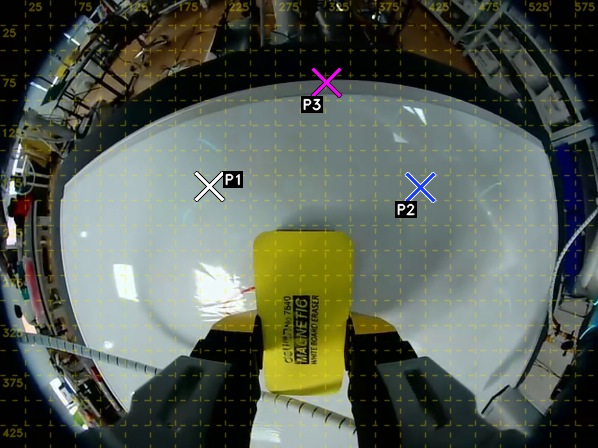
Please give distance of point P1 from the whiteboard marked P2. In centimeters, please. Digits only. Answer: 14.9
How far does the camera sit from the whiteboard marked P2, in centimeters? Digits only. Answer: 12.0
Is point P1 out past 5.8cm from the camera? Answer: Yes
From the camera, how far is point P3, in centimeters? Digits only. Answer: 12.2
